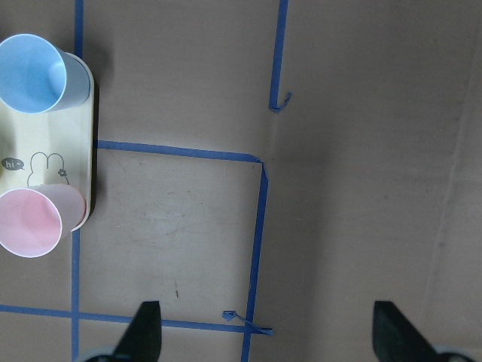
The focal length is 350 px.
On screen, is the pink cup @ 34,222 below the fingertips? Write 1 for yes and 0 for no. 0
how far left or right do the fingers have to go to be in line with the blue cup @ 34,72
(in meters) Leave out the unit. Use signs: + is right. -0.254
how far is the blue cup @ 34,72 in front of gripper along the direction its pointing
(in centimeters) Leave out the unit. 25.7
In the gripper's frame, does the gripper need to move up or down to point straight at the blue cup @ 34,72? up
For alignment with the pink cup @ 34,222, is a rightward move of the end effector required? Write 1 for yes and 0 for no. 0
